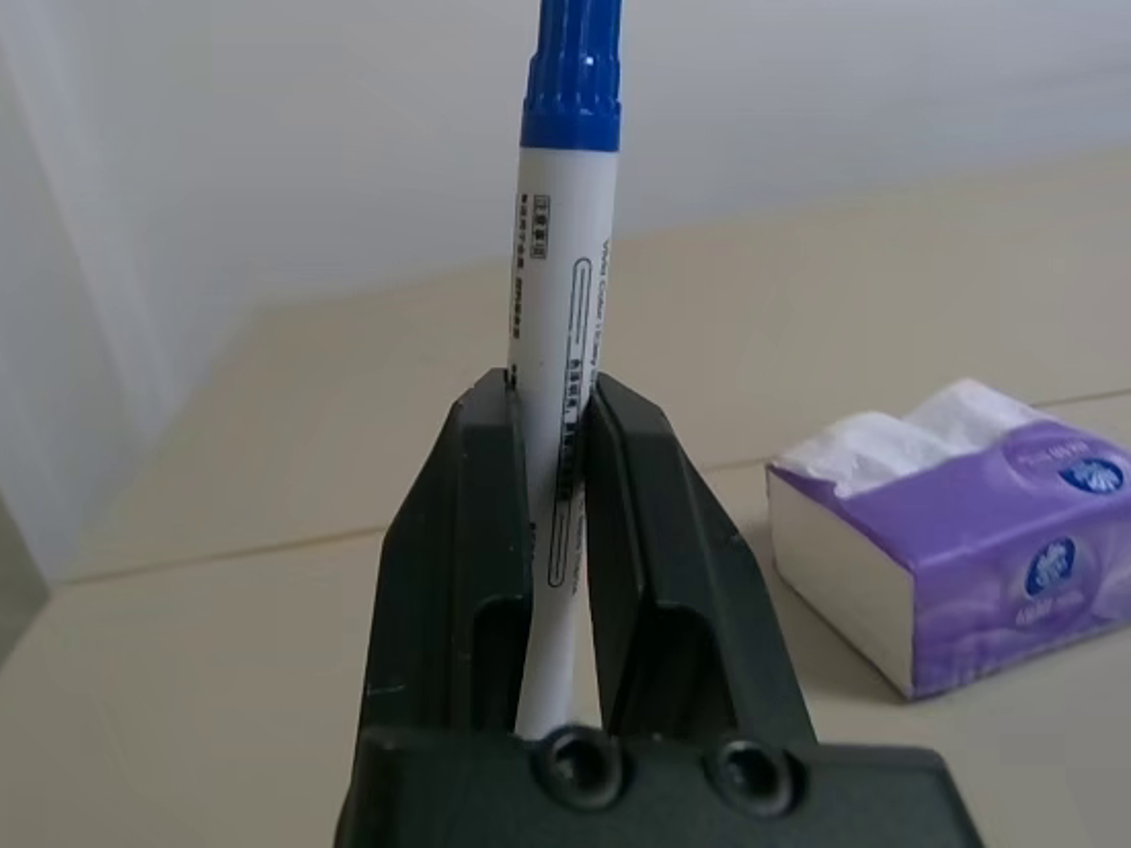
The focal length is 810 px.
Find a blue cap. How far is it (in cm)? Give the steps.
Location: (571, 99)
Opposite edges: (541, 17), (619, 20)
Apparent size = √((619 − 541)² + (20 − 17)²) = 78 px
Actual size ≈ 1.0 cm
Distance = focal length × actual size / apparent size = 810 × 1.0 / 78 = 10.4 cm
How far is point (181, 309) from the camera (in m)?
0.99
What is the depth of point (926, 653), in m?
0.28
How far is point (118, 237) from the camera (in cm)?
95.3
